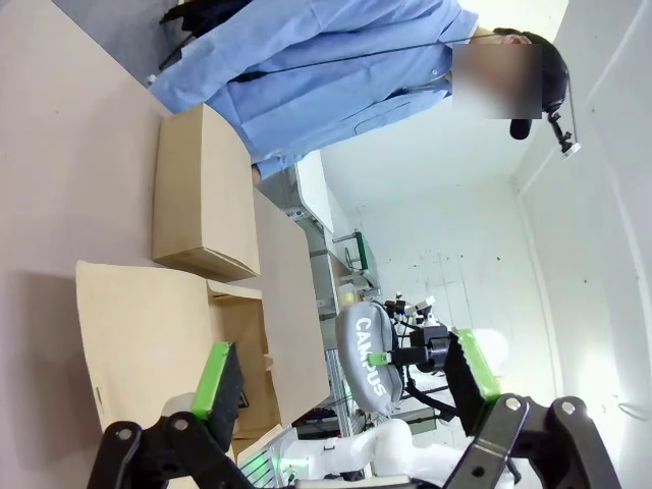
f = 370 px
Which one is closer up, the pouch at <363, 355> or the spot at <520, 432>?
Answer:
the spot at <520, 432>
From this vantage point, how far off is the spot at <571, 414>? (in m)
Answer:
roughly 0.080 m
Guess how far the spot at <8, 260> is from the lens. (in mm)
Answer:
roughly 249 mm
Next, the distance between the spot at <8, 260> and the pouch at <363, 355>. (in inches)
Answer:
roughly 22.2 in
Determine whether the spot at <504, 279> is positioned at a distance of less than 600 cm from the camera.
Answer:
yes
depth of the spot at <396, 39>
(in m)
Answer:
roughly 0.686 m
